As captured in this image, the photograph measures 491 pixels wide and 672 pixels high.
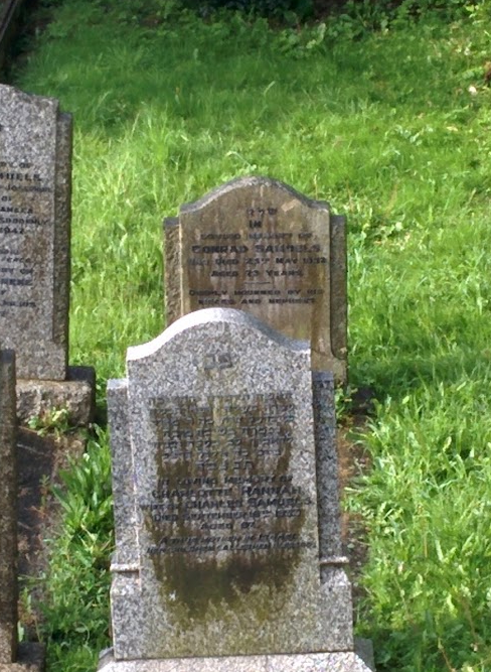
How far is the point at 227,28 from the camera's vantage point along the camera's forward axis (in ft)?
43.2

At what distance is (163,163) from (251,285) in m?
3.04

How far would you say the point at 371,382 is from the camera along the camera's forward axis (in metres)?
7.44

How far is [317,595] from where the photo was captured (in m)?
5.15

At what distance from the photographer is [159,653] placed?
5208 millimetres

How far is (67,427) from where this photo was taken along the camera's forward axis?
7148 millimetres

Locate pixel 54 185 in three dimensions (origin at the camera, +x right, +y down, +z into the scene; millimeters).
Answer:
(-857, -674, 6964)

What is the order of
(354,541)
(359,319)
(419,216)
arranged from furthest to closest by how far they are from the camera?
1. (419,216)
2. (359,319)
3. (354,541)

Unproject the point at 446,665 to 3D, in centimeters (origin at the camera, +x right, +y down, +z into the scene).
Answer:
(69, 113, 527)

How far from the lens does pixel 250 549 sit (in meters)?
5.14

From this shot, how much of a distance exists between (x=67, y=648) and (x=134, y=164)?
5063 millimetres

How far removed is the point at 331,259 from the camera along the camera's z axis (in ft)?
23.6

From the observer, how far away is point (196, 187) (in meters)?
9.92

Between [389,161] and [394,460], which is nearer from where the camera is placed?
[394,460]

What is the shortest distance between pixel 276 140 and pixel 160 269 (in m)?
2.20

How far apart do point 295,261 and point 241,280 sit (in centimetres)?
27

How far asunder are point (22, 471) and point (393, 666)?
2160 millimetres

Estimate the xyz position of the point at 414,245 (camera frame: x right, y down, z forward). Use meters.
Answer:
(0.99, -0.53, 9.09)

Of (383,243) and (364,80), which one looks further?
(364,80)

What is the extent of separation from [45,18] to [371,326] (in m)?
7.03

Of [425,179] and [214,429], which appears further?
[425,179]

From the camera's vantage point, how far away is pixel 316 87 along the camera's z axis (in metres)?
11.8

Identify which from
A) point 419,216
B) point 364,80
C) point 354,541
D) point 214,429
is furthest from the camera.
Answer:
point 364,80
